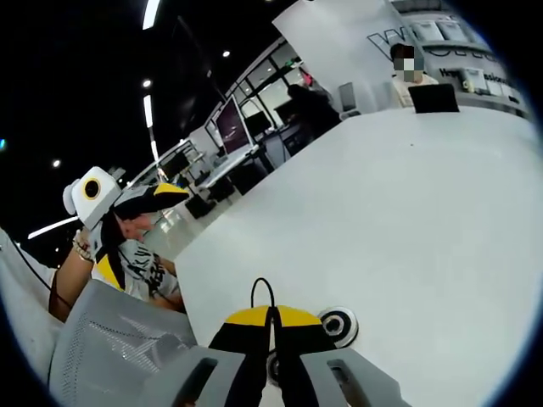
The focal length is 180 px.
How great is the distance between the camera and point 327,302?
17.1cm

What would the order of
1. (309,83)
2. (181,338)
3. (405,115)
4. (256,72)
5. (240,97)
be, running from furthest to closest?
(240,97), (256,72), (309,83), (405,115), (181,338)

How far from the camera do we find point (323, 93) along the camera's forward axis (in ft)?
6.159

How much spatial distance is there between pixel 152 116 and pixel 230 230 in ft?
12.692

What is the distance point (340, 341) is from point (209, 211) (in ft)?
11.783

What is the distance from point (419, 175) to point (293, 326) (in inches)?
12.79

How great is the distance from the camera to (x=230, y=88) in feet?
11.022

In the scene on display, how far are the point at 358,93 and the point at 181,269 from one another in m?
2.275

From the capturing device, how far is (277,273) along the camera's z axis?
24.5 centimetres

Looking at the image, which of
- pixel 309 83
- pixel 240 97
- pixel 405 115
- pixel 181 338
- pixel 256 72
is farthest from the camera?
pixel 240 97

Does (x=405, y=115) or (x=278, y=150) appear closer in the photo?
(x=405, y=115)

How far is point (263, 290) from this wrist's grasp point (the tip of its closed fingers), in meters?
0.116

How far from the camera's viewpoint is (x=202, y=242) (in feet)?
1.585

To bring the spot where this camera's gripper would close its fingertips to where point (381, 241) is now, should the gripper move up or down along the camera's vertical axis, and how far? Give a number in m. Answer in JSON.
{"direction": "up", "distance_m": 0.030}

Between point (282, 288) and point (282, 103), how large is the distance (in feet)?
12.512

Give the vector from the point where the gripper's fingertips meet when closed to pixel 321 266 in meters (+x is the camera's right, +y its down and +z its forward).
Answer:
(0.057, 0.003, 0.091)

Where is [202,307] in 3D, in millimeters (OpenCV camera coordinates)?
(-119, 154, 257)

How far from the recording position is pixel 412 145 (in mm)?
322

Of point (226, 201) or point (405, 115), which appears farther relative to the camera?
point (226, 201)

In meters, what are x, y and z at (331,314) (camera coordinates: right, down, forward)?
(0.053, 0.089, 0.140)

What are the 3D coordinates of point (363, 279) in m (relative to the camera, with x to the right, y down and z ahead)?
(0.098, 0.069, 0.169)

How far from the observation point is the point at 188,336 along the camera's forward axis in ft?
0.730

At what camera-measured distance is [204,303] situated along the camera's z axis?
10.37 inches

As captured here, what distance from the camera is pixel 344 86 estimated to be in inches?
62.23

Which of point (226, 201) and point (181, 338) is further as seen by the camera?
point (226, 201)

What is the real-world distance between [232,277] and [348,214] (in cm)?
21.9

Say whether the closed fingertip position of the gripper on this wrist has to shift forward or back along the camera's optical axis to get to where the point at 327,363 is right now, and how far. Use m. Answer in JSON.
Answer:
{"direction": "back", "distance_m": 0.080}
